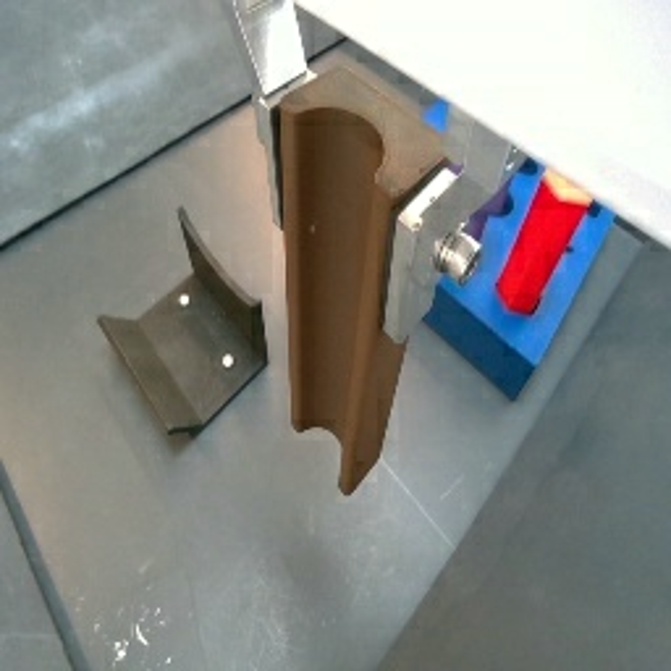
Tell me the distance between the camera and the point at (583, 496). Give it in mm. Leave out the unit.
294
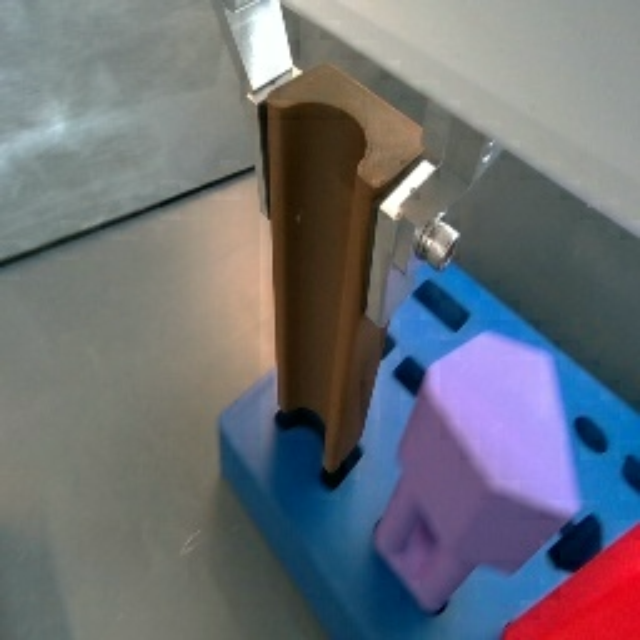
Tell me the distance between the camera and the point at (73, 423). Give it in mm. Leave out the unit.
277
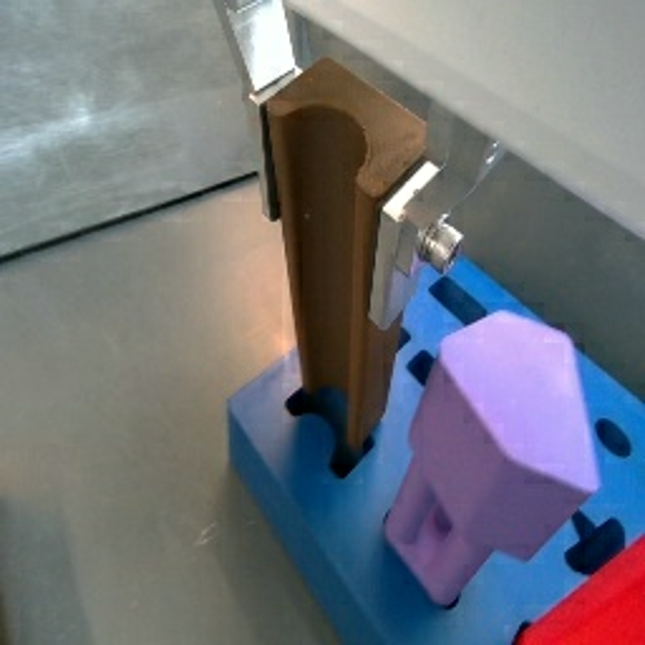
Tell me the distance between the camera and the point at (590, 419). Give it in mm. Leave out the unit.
264
